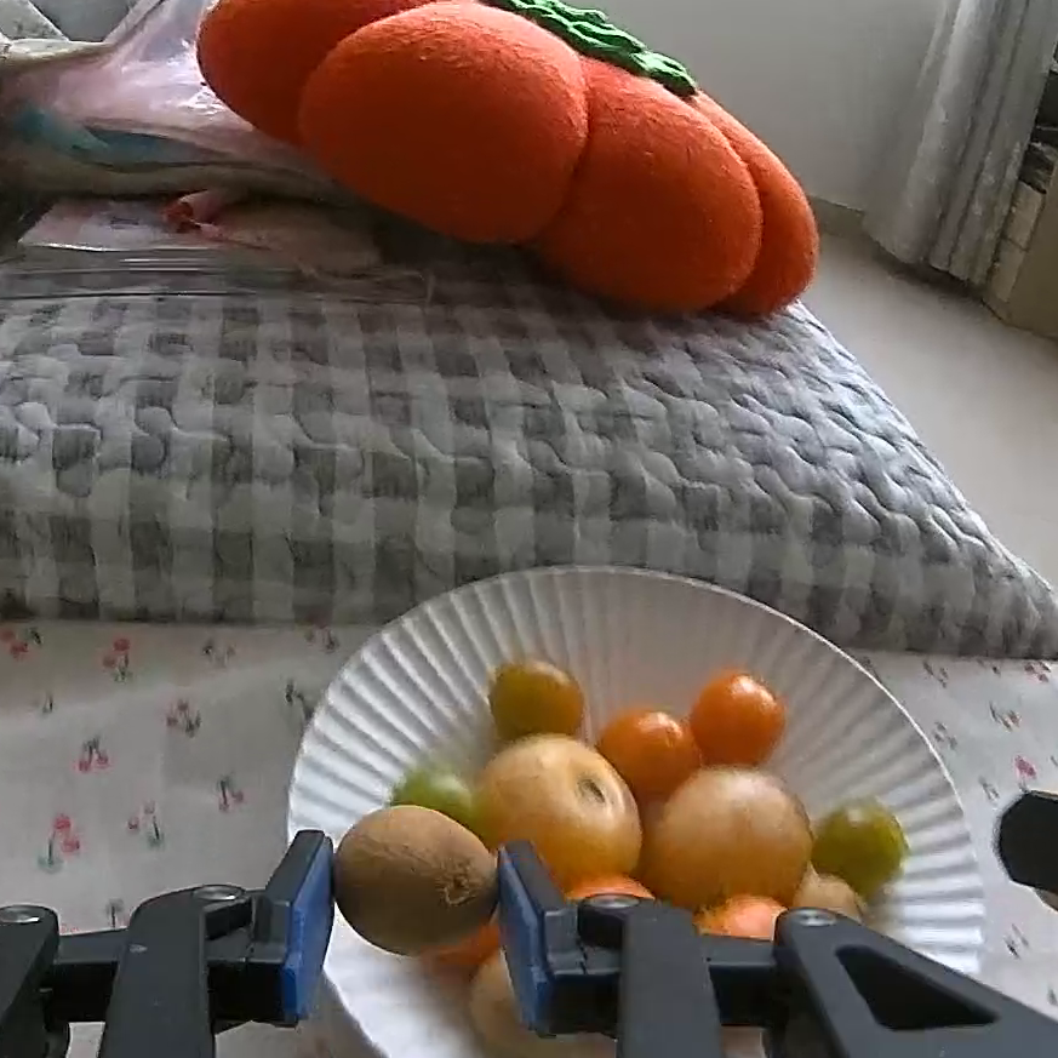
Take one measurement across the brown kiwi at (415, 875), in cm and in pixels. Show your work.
Physical size ≈ 2.5 cm
Edges: (412, 956), (418, 806)
Size in pixels = sqrt((418 - 412)^2 + (956 - 806)^2) = 150 px
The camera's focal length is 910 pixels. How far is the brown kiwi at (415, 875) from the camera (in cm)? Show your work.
Depth = focal length * physical size / size in pixels = 910 * 2.5 / 150 = 15.2 cm
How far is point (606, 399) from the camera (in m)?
0.36
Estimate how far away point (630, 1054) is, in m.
0.07
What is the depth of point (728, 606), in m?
0.32
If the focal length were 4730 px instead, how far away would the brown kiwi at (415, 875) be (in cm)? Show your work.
Depth = focal length * physical size / size in pixels = 4730 * 2.5 / 150 = 78.8 cm
